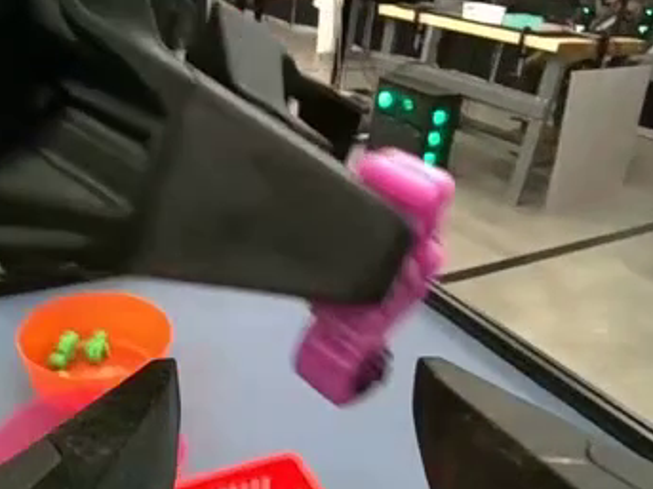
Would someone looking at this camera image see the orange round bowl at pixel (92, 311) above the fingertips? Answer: yes
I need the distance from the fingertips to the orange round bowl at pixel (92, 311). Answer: 43.9 cm
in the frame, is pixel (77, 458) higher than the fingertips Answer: no
